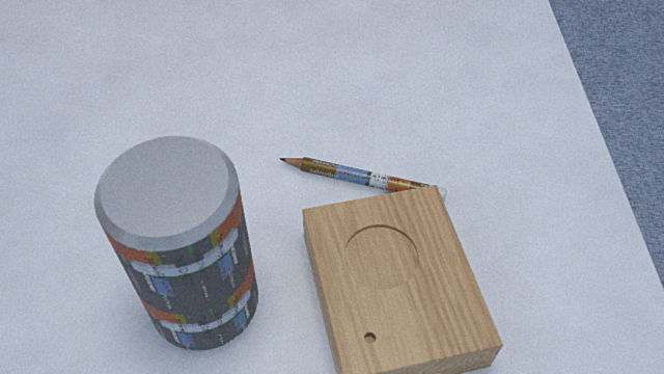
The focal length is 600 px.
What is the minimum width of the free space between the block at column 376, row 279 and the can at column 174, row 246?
3.6 cm

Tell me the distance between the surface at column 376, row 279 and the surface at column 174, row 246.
13.4 cm

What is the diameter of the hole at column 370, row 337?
0.7 cm

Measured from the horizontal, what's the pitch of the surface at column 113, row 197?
0 degrees

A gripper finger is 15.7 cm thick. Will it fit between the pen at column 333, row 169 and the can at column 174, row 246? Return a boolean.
false

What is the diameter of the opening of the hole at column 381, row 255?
4.4 cm

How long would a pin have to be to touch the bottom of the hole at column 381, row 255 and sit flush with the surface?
0.3 cm

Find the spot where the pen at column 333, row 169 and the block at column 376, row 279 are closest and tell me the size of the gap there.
0.8 cm

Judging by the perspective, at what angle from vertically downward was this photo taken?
37 degrees

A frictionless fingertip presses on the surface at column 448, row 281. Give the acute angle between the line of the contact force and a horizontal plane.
90 degrees

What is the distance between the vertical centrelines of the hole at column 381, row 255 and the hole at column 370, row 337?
5.2 cm

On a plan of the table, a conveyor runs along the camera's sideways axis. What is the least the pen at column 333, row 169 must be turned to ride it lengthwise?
15 degrees

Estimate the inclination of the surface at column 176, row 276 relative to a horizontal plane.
90 degrees

